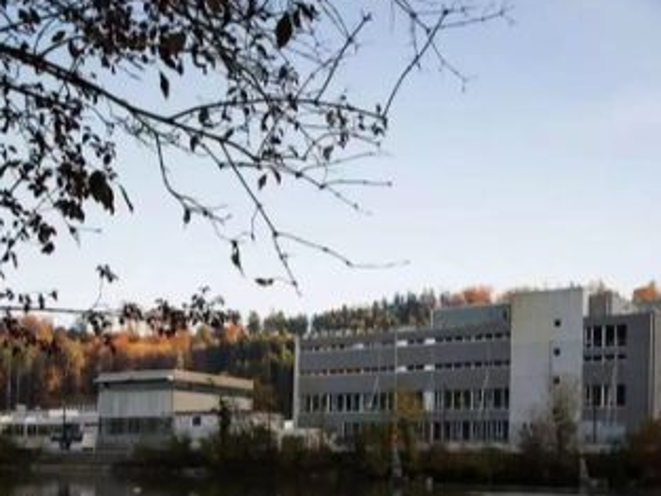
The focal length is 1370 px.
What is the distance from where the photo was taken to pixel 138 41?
6.91 meters

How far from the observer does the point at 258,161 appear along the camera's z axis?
22.1 ft

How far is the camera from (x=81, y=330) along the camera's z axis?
8.61 metres

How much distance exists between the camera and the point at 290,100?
6.82 metres

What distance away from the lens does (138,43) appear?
6.93 meters
